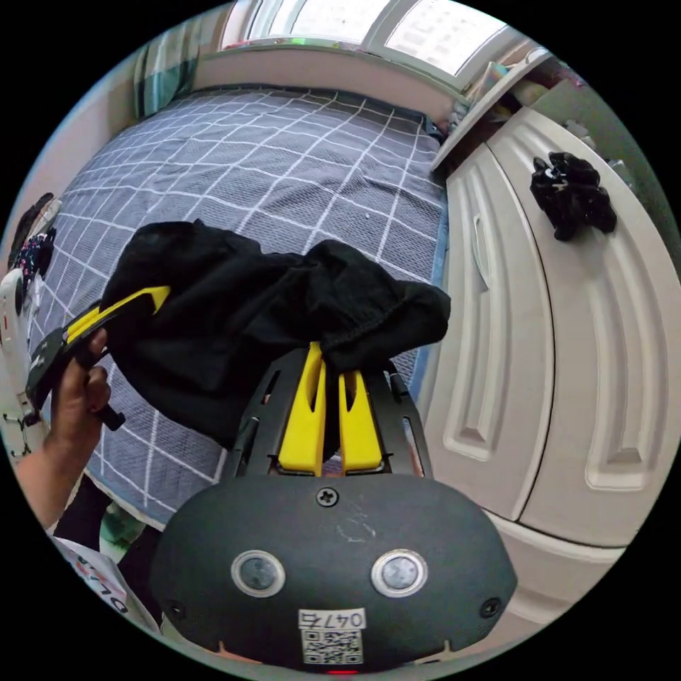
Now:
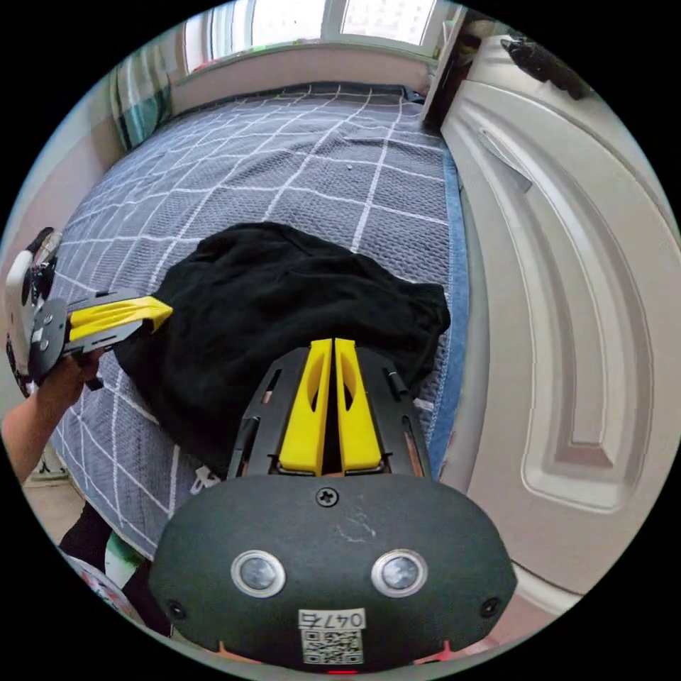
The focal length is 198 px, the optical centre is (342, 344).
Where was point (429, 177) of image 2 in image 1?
[425, 236]
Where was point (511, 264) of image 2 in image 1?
[458, 333]
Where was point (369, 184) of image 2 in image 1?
[380, 237]
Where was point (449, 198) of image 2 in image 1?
[436, 258]
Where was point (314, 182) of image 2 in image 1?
[339, 228]
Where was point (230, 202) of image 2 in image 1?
[269, 232]
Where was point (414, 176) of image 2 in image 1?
[414, 233]
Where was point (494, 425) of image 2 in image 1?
[434, 415]
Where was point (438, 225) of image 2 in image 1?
[422, 283]
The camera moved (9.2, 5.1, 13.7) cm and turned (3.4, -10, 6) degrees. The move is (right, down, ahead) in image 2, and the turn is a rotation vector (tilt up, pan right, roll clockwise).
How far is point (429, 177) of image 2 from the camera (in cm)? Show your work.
In image 1: (425, 236)
Lens distortion: too large to triangulate
Depth ≈ 30.0 cm
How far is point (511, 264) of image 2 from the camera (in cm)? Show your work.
In image 1: (458, 333)
Lens distortion: too large to triangulate
Depth ≈ 14.0 cm
